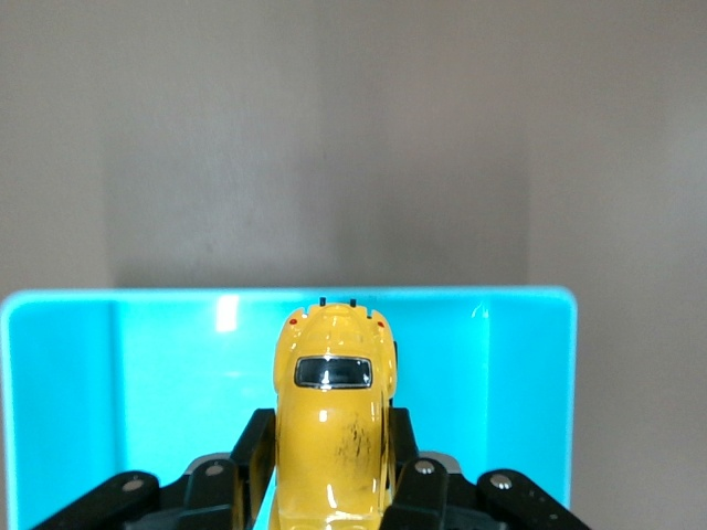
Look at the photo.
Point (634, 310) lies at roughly 14.7 in from the camera.
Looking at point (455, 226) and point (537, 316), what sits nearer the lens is point (537, 316).
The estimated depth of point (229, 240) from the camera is 12.8 in.
